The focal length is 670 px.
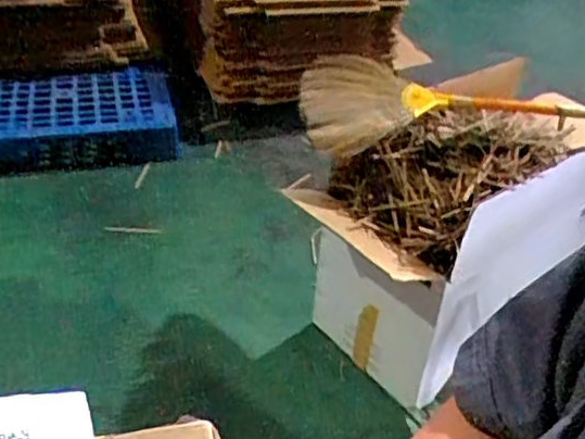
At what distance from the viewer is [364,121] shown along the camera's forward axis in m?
1.523

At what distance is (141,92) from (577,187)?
1.525 metres

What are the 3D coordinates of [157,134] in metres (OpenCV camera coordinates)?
(-0.547, -0.347, 2.750)

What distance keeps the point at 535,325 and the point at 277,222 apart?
5.637ft

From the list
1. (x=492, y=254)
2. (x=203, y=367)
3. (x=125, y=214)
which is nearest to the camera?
(x=492, y=254)

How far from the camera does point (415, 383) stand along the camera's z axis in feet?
5.475

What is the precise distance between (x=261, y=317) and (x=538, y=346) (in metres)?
1.563

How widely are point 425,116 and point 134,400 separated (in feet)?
3.378

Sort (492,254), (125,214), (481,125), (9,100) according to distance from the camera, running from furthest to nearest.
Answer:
(9,100) > (125,214) > (481,125) > (492,254)

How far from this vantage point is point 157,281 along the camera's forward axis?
1.854 metres

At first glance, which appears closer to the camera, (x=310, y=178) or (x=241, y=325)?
(x=310, y=178)

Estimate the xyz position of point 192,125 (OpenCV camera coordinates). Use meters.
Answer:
(-0.435, -0.410, 2.939)

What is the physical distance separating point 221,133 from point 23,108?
0.726 metres

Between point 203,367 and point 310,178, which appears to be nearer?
point 310,178

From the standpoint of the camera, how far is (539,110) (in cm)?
173.6

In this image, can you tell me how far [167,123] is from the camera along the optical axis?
2.717m

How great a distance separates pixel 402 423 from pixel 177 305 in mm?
699

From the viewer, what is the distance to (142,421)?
176.2cm

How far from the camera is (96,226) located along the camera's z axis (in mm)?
2236

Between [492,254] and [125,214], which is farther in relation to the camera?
[125,214]

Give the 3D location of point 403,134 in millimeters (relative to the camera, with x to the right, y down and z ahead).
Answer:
(258, -199, 1546)

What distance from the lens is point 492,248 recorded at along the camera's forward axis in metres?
1.416

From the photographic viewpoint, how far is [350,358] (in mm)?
1716
